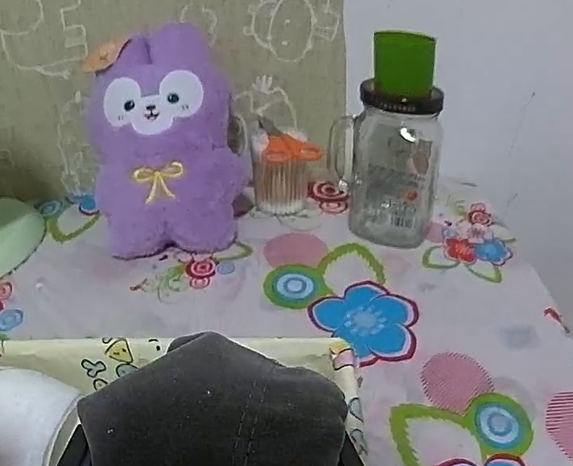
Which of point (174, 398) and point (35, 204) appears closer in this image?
point (174, 398)

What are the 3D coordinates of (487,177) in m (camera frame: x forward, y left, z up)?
(0.573, -0.247, 0.074)

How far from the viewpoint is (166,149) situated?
41.0cm

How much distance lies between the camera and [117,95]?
16.48 inches

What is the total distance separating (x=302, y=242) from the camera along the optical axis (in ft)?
1.49

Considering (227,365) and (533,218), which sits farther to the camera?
(533,218)

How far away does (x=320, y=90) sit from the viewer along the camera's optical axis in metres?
0.51

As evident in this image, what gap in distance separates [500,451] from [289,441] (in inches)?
9.22

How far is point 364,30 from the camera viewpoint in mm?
480

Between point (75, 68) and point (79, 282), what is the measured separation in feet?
0.78

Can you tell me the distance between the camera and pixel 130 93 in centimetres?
41.7

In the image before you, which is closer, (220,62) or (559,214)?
(220,62)

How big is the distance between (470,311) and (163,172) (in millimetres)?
276

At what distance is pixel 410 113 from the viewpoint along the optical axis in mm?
381

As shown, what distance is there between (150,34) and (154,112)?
0.10 m

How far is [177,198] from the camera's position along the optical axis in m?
0.41

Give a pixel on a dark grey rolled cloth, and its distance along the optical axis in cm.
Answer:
(214, 429), 9.6 cm

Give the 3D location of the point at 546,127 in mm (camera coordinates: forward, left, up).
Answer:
(540, -319, 138)
